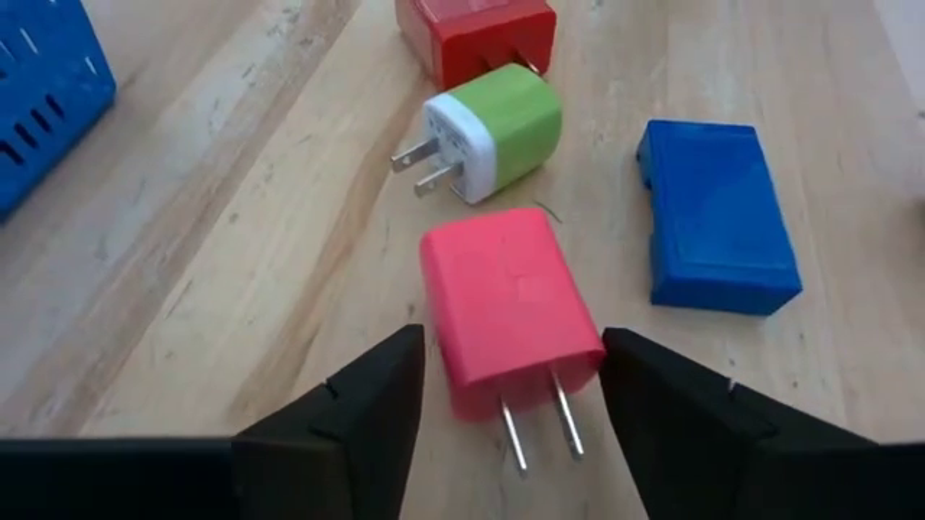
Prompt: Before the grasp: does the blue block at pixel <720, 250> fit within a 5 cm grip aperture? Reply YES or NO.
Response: YES

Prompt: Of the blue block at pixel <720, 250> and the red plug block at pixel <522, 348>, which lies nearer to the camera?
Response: The red plug block

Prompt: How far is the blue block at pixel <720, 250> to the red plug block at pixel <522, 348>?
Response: 6.8 cm

